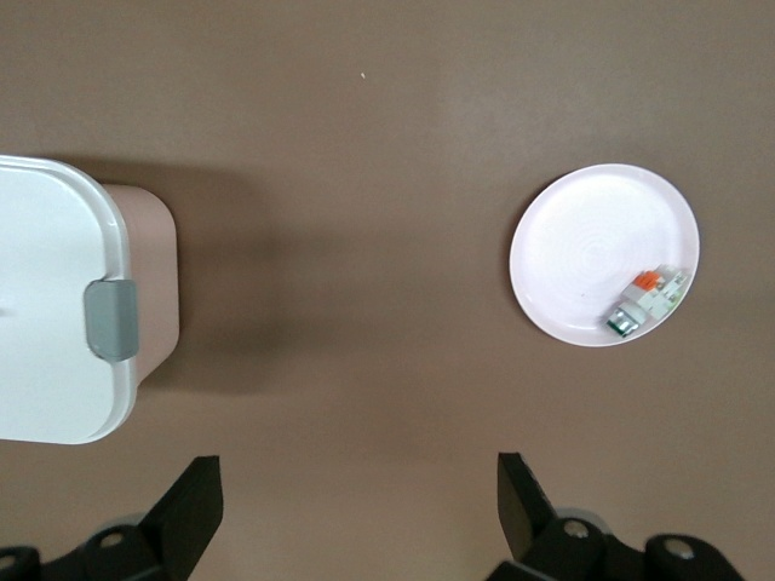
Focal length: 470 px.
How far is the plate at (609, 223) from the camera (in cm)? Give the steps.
True span ≈ 18.4 cm
Opposite edges: (510, 255), (699, 255)
Span in the image = 699 - 510 = 189 px
Distance from the camera = focal length · true span / span in the image = 470 · 18.4 / 189 = 45.8 cm
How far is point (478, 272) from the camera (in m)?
0.50
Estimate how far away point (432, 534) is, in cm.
57.4
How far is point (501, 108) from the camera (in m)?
0.46
